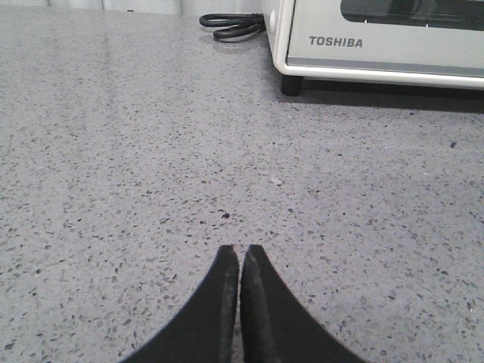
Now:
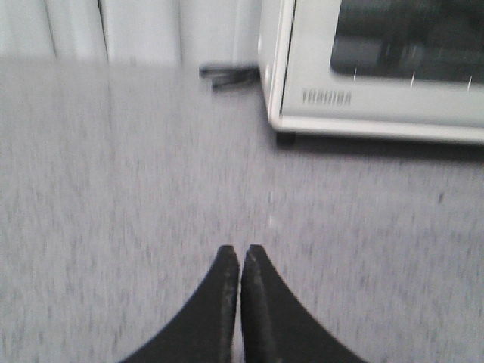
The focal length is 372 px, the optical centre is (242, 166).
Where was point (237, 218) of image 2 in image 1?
[240, 163]
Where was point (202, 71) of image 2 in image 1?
[203, 17]
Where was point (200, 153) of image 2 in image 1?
[202, 101]
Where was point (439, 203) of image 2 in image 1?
[451, 150]
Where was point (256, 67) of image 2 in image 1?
[261, 14]
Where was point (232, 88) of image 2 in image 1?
[235, 39]
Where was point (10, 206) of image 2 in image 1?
[5, 151]
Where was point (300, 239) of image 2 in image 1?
[306, 184]
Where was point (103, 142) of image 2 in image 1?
[100, 90]
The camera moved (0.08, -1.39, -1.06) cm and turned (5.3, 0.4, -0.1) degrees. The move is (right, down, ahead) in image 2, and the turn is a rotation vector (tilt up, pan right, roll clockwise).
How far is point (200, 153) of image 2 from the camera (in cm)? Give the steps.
Same point in image 1: (202, 101)
Lens distortion: small
Corrected for the turn = (202, 101) rotated by (-5.3, -0.4, 0.1) degrees = (200, 136)
Parallax in y = 136 - 153 = -17 px
Pixels from centre = 136 - 166 = -30 px
Depth = (focal length · move down - pixels from centre · move ahead) / parallax = (372 · (-1.39) - (-30) · (-1.06)) / (-17) = (-517.08 - 31.8) / (-17) = -548.88 / (-17) = 32.3 cm
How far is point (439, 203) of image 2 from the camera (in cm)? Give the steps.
Same point in image 1: (451, 150)
Lens distortion: small
Corrected for the turn = (451, 150) rotated by (-5.3, -0.4, 0.1) degrees = (448, 185)
Parallax in y = 185 - 203 = -18 px
Pixels from centre = 185 - 166 = 19 px
Depth = (focal length · move down - pixels from centre · move ahead) / parallax = (372 · (-1.39) - 19 · (-1.06)) / (-18) = (-517.08 - (-20.14)) / (-18) = -496.94 / (-18) = 27.6 cm
